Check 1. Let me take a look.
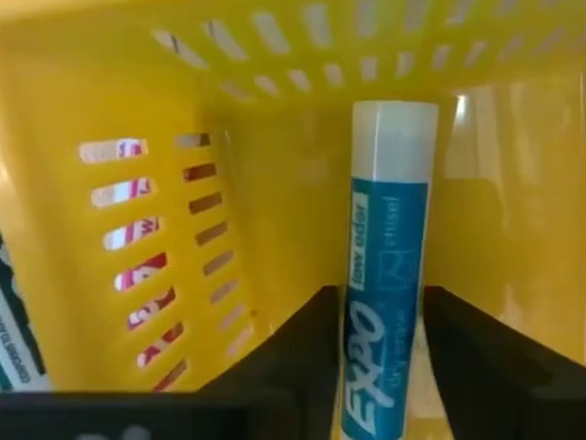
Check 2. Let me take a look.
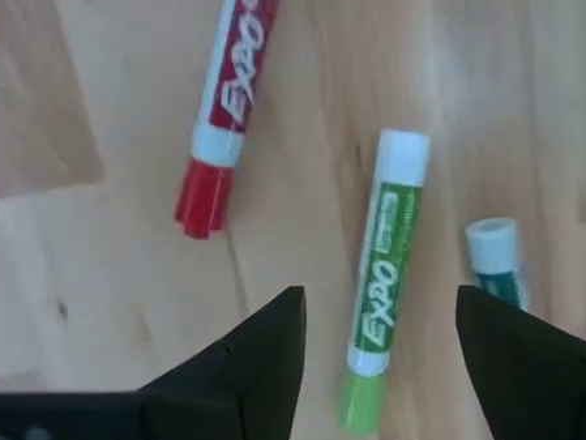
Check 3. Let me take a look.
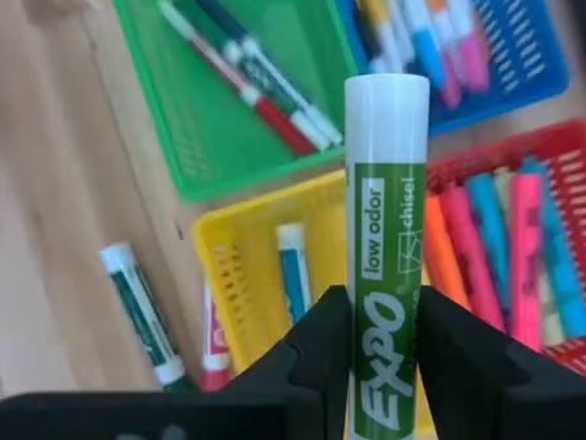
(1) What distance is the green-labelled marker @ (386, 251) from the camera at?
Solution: About 0.086 m
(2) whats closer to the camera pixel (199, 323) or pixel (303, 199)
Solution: Pixel (303, 199)
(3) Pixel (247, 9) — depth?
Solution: About 0.286 m
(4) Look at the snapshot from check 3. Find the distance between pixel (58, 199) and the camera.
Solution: About 0.290 m
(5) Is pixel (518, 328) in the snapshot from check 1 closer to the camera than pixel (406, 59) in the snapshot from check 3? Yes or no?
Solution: Yes
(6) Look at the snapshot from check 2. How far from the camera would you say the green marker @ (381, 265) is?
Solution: About 0.148 m
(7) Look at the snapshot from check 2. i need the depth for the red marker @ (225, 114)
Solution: About 0.144 m
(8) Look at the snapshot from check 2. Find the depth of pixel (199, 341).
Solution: About 0.178 m
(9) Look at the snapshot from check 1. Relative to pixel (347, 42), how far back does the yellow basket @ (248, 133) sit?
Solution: About 0.038 m
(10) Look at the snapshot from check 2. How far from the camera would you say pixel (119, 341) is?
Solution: About 0.182 m
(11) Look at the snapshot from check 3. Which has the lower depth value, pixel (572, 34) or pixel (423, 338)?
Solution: Pixel (423, 338)
